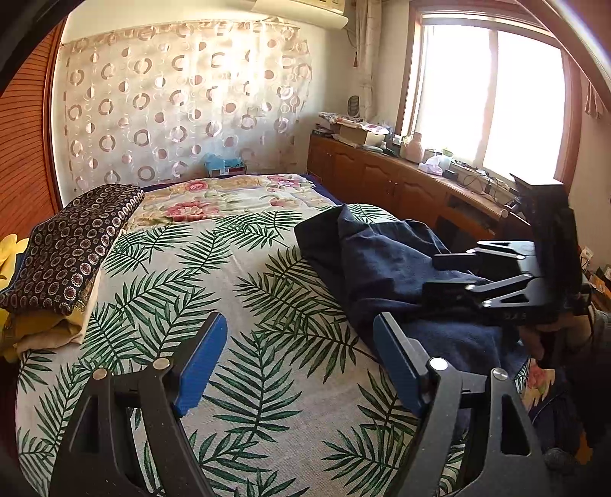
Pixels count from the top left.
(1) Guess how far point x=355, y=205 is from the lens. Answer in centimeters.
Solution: 52.1 cm.
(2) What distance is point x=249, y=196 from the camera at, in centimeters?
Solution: 119.3 cm.
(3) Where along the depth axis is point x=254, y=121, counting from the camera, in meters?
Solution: 1.778 m.
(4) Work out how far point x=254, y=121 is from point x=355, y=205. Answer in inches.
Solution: 67.9 in.
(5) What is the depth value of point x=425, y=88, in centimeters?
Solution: 132.8 cm.
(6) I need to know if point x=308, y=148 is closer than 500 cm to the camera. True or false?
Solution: True.
